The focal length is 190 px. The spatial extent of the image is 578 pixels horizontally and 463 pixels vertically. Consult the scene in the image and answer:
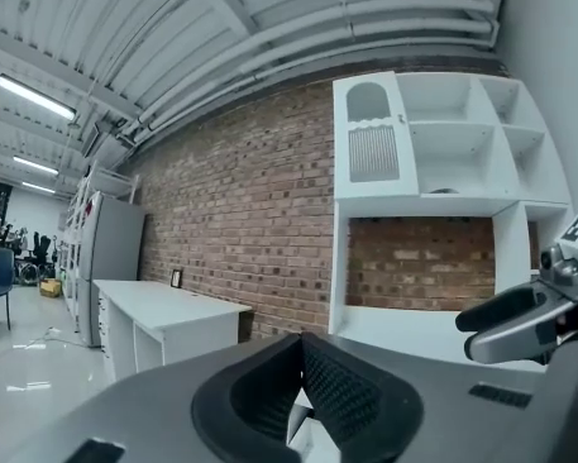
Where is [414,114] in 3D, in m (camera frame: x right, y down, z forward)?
(0.691, -0.677, 0.868)

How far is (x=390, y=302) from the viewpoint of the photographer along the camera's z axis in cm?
81.2

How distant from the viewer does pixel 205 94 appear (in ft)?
5.182

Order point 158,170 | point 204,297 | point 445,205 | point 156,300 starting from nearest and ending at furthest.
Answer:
1. point 445,205
2. point 156,300
3. point 204,297
4. point 158,170

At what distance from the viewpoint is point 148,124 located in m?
1.942

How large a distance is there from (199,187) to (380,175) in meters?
1.488

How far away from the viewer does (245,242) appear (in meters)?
1.257

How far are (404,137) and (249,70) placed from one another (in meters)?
1.426

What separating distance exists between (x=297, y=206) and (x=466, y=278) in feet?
3.208

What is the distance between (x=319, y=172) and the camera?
112.4cm

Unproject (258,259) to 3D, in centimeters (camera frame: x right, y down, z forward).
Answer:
(-19.2, 17.8, 118.7)

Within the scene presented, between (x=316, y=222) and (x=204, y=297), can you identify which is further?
(x=204, y=297)

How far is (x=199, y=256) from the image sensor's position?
143.9cm

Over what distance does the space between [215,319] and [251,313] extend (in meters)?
0.308

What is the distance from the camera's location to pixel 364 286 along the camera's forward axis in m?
0.883

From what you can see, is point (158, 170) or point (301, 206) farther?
point (158, 170)

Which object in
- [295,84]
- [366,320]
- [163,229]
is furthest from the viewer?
[163,229]

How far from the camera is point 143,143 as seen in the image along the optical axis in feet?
8.560

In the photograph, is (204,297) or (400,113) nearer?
(400,113)

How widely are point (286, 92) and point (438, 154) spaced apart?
4.102 ft

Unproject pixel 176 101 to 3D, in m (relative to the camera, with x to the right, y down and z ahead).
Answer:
(-1.258, -1.450, 1.768)

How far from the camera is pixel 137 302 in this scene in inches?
32.91

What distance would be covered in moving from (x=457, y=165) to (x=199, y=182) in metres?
1.858
